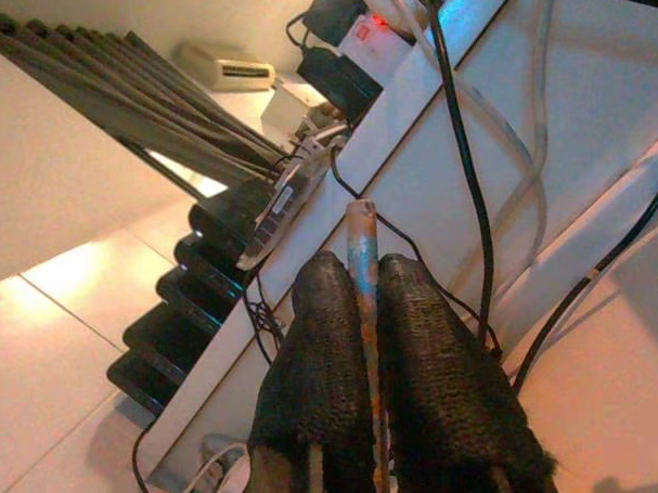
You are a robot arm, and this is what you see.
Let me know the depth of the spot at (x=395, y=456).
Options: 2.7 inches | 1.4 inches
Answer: 2.7 inches
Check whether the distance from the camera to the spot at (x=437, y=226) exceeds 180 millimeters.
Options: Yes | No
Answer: Yes
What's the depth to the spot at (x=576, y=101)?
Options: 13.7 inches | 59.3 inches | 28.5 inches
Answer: 13.7 inches
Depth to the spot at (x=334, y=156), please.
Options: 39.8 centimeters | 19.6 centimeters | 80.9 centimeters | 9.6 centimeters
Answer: 39.8 centimeters
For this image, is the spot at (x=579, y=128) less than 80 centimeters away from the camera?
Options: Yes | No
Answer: Yes
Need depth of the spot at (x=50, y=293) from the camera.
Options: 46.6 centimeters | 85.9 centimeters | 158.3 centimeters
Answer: 85.9 centimeters
